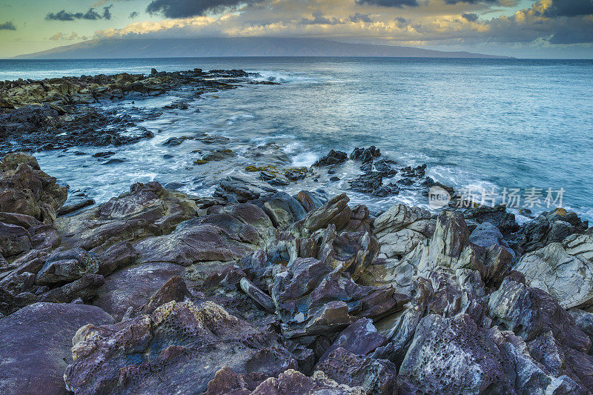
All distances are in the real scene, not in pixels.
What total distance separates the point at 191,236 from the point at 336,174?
16448 mm

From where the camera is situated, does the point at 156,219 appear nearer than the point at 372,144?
Yes

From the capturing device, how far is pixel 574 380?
527 cm

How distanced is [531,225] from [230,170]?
1959 cm

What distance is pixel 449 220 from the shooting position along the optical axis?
8.98 m

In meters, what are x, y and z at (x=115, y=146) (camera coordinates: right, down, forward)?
(-17.85, -5.04, 32.12)

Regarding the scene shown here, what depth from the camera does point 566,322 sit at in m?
6.84

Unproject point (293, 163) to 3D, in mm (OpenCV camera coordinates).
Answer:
(-291, -2975, 28469)

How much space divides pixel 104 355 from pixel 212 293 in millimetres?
2987

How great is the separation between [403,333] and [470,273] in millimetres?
2865

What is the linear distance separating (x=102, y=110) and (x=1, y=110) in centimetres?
1116

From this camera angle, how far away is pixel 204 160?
28.0m

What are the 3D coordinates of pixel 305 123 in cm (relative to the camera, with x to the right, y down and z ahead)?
(113, -986, 4341)

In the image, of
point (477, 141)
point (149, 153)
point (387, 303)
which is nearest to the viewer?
point (387, 303)

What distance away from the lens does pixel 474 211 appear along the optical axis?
62.0 ft

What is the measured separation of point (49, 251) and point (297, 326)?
29.0 feet

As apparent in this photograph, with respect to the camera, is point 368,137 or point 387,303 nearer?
point 387,303

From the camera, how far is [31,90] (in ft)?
162

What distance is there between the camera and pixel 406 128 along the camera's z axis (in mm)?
41469

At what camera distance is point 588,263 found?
9766 millimetres

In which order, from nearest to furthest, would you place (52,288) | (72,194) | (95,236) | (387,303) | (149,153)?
(387,303), (52,288), (95,236), (72,194), (149,153)

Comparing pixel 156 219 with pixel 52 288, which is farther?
pixel 156 219

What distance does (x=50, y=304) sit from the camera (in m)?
6.77
